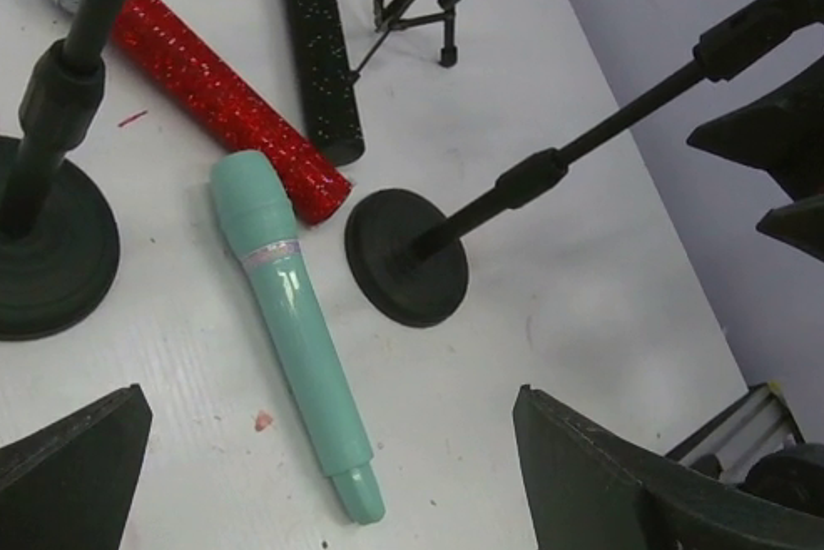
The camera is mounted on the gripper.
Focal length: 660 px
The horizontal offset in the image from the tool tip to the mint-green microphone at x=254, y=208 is two inches to the left.
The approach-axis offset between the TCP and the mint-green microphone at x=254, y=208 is nine inches.
